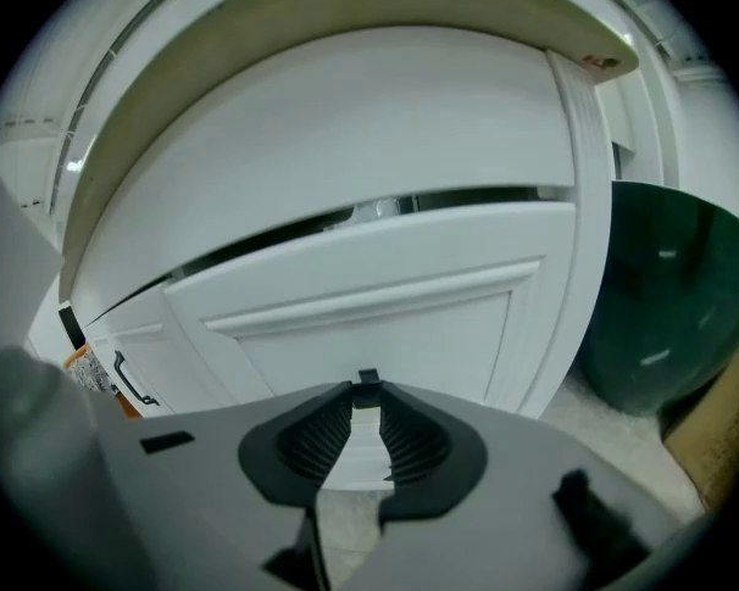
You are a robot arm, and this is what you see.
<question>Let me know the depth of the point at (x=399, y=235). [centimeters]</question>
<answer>8.0 cm</answer>
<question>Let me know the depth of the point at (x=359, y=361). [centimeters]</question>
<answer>12.6 cm</answer>
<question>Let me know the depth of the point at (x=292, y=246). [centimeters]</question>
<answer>8.3 cm</answer>
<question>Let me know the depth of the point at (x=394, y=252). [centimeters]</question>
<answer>8.3 cm</answer>
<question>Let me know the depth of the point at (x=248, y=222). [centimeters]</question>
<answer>8.4 cm</answer>
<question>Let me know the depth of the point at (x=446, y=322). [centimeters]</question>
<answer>12.1 cm</answer>
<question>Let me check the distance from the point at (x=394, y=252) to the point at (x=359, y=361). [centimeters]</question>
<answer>8.1 cm</answer>
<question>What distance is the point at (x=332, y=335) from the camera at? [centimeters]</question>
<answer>12.1 cm</answer>
